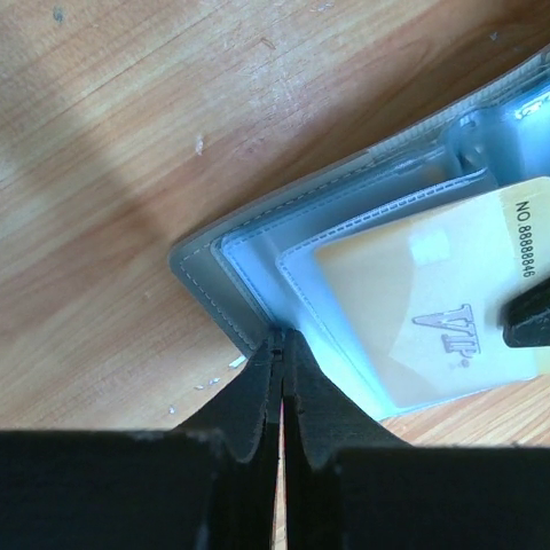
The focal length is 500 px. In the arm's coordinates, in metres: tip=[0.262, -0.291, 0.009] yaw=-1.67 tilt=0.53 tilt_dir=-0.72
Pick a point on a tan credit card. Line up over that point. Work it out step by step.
Tan credit card: pixel (427, 274)
Where the gripper would land: (278, 331)
Offset right in the picture ≈ 0.029 m
Offset up in the picture ≈ 0.029 m
Picture right, in the arm's axes = (cos(yaw), sin(yaw)) = (cos(-1.67), sin(-1.67)) = (-0.099, -0.995)
Picture up, in the arm's axes = (-sin(yaw), cos(yaw)) = (0.995, -0.099)
Move = offset right × picture right + offset up × picture up = 0.029 × (-0.099, -0.995) + 0.029 × (0.995, -0.099) = (0.026, -0.032) m
Goal = tip + move = (0.262, -0.291) + (0.026, -0.032) = (0.288, -0.323) m
Length of the move = √(0.026² + (-0.032)²) = 0.041 m
Lined up already (within 0.02 m)? 0.041 ≥ 0.02, so no
